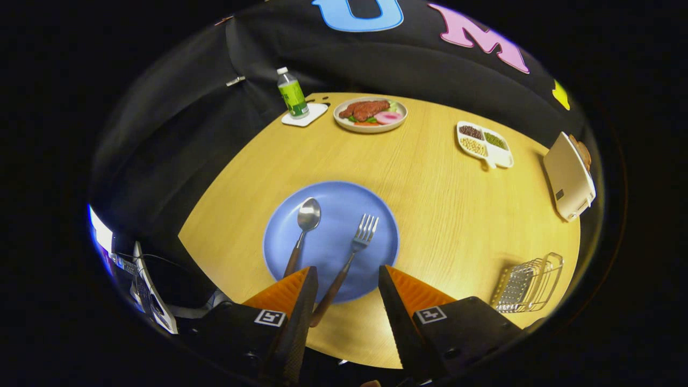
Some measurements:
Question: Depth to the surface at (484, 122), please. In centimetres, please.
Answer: 40.0 centimetres, roughly.

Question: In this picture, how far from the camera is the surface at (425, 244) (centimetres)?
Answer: Close to 23.7 centimetres.

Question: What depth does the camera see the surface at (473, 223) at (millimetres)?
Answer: Close to 239 millimetres.

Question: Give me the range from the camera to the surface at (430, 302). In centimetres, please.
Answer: Depth: 8.0 centimetres.

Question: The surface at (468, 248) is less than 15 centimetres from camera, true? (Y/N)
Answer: N.

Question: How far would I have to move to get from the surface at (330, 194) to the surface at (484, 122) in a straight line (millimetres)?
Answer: About 578 millimetres.

